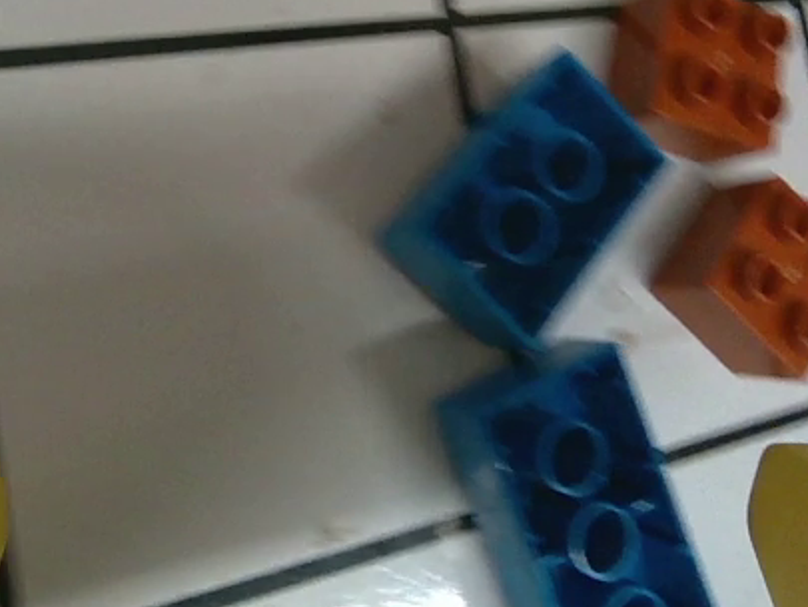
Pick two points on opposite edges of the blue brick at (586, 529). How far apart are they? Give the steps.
True size ≈ 3.5 cm
Edge pixels: (496, 564), (671, 497)
Size in pixels = √((671 - 496)² + (564 - 497)²) = 187 px
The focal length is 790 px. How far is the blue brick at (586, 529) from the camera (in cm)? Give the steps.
Depth = focal length · true size / size in pixels = 790 · 3.5 / 187 = 14.8 cm
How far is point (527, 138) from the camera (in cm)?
14.6
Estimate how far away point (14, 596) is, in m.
0.128
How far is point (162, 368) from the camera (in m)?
0.140
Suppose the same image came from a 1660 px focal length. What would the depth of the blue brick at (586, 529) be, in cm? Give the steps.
Depth = focal length · true size / size in pixels = 1660 · 3.5 / 187 = 31.1 cm
